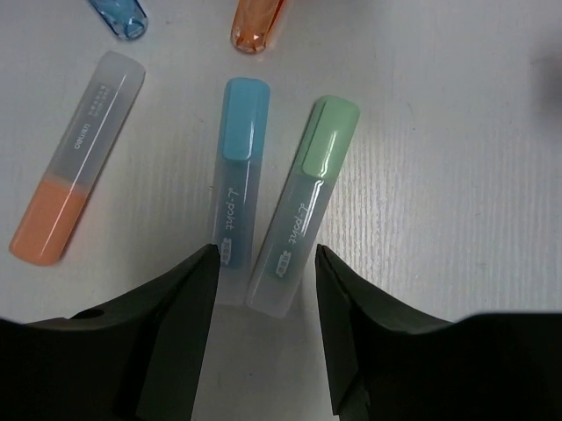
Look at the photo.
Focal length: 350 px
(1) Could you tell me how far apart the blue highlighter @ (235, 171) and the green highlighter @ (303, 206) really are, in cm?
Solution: 3.9
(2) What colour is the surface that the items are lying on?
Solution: The surface is a pale grey or off-white.
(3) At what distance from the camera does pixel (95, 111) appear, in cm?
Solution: 17.6
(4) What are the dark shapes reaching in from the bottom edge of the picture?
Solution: They are the black fingers of a gripper.
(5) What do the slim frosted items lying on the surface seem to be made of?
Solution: Translucent plastic
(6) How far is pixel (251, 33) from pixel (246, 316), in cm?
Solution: 15.1
